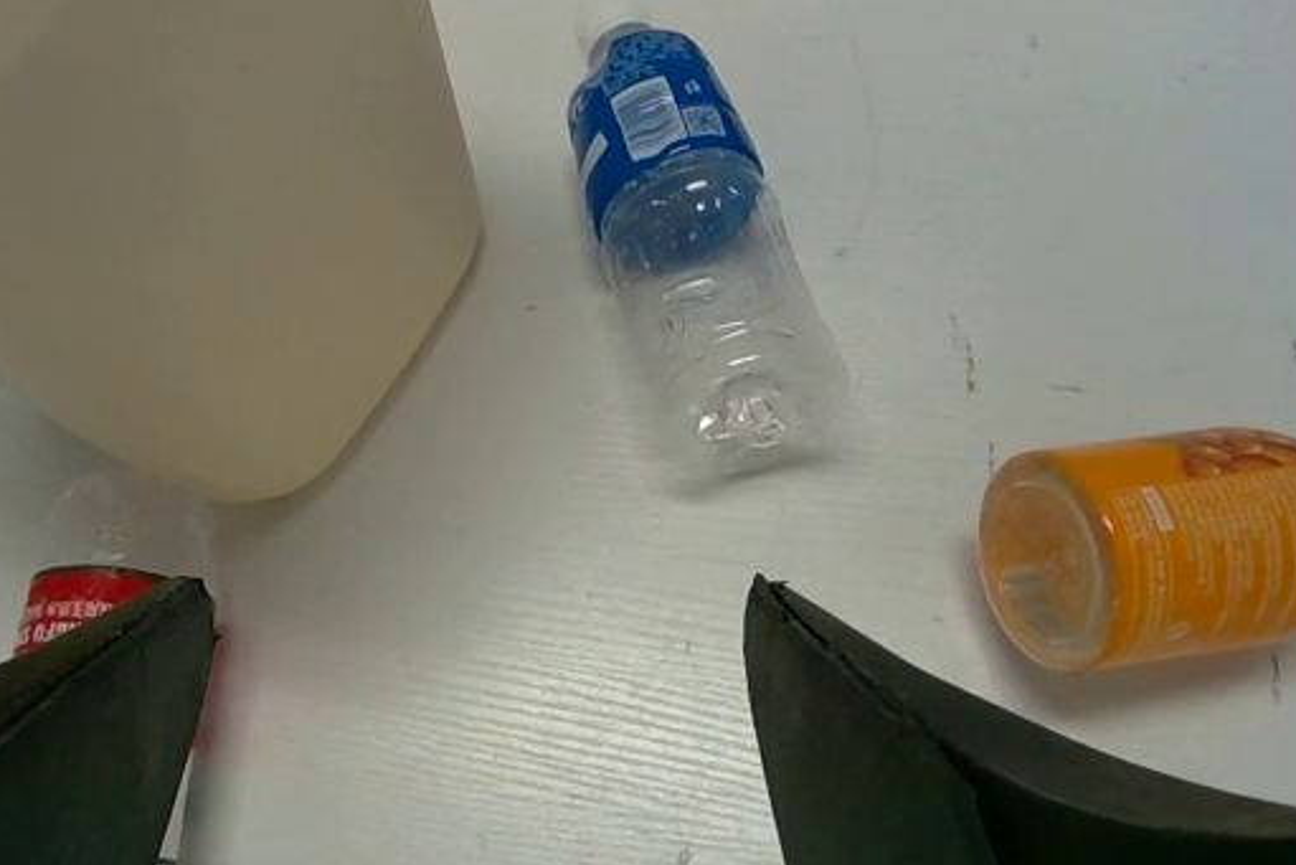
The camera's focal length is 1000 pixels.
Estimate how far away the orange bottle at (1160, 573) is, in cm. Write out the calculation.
Actual size ≈ 5.9 cm
Edge pixels: (1145, 440), (1171, 659)
Size in pixels = sqrt((1171 - 1145)^2 + (659 - 440)^2) = 221 px
Distance = focal length * actual size / size in pixels = 1000 * 5.9 / 221 = 26.7 cm
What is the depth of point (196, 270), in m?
0.271
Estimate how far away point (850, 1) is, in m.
0.436
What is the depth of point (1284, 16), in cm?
39.0
